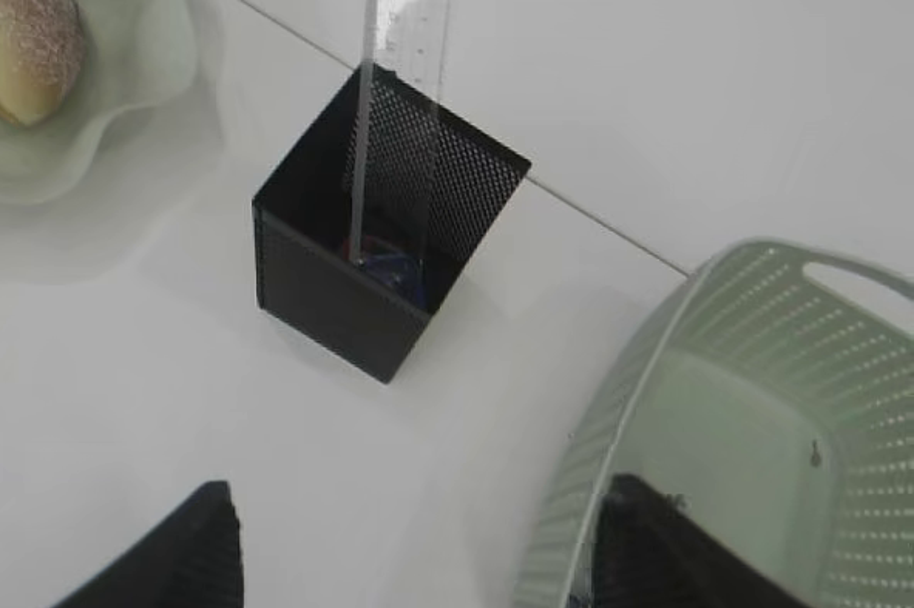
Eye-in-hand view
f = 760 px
Query: Say whether the ruler is less than 8 centimeters from the pincer tips.
Result: No.
